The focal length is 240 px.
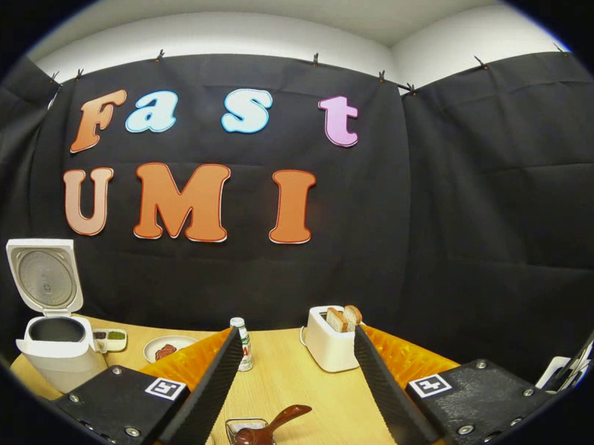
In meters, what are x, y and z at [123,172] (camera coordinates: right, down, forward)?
(-0.652, -0.218, 0.683)

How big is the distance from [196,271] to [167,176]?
1.318ft

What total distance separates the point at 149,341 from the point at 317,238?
2.506ft

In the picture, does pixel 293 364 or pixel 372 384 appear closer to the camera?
pixel 372 384

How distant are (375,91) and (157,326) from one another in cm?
158.3

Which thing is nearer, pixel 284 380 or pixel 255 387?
pixel 255 387

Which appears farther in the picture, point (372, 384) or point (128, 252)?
point (128, 252)

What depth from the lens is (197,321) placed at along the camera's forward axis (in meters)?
0.779

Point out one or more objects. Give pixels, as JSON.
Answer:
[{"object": "wooden spoon", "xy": [267, 430]}, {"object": "rice cooker", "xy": [54, 345]}]

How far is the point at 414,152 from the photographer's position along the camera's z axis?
969 millimetres

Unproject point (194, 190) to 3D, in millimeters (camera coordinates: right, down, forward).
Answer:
(-360, -128, 762)

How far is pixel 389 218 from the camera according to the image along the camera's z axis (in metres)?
0.974

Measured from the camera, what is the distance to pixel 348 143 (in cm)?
91.1

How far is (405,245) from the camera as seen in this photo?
100.1cm

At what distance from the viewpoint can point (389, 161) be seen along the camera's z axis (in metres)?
0.966

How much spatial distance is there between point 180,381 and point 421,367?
11.3 centimetres

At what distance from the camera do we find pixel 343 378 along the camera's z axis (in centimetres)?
47.1

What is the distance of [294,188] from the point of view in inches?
33.91
